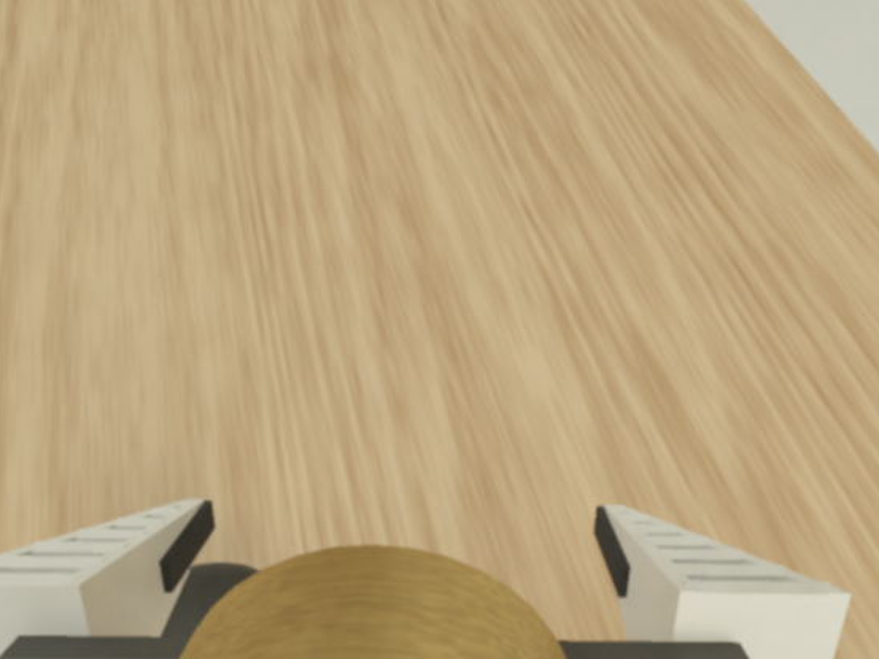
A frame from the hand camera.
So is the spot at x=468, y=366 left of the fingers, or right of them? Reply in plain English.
For alignment with the spot at x=468, y=366, the direction of travel is right.
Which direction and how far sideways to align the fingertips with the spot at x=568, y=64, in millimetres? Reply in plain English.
I need to move sideways to line up with the spot at x=568, y=64, and the move is 87 mm right.
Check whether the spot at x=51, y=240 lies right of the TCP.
No.
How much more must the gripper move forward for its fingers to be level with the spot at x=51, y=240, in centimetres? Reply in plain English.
The along-axis distance from the fingertips to the spot at x=51, y=240 works out to 25.1 cm.
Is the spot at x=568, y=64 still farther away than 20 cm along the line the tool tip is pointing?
Yes.
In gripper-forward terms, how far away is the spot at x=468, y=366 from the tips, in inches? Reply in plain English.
The along-axis distance from the fingertips to the spot at x=468, y=366 works out to 6.7 in.
